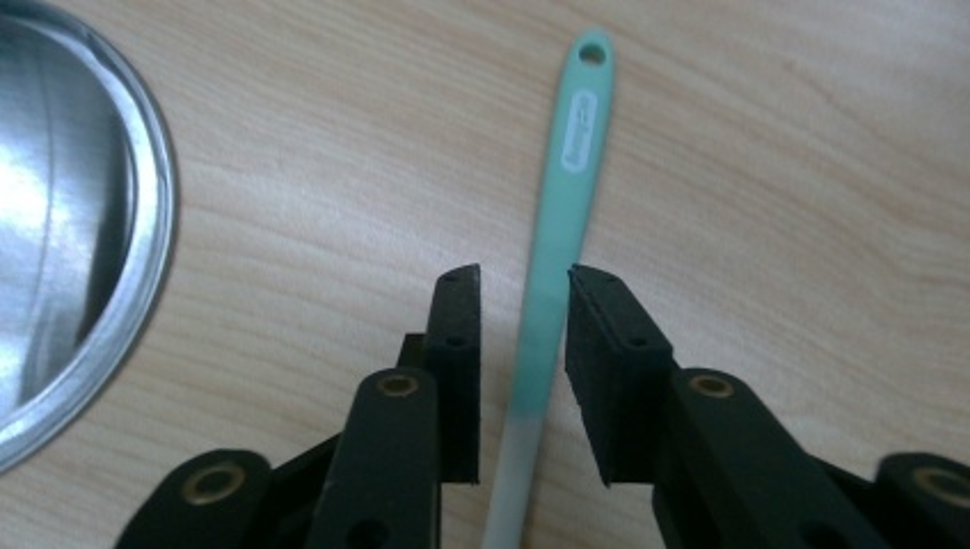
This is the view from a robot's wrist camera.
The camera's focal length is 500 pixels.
(1) What is the real-world size of the teal handle at pixel column 584, row 101 at its longest? I need it in m.
Solution: 0.109
(2) How wide is the teal handle at pixel column 584, row 101, so I know how far to open the claw? I need it in m.
Solution: 0.012
(3) What is the distance between the camera and the teal handle at pixel column 584, row 101? I need it in m.
Solution: 0.138
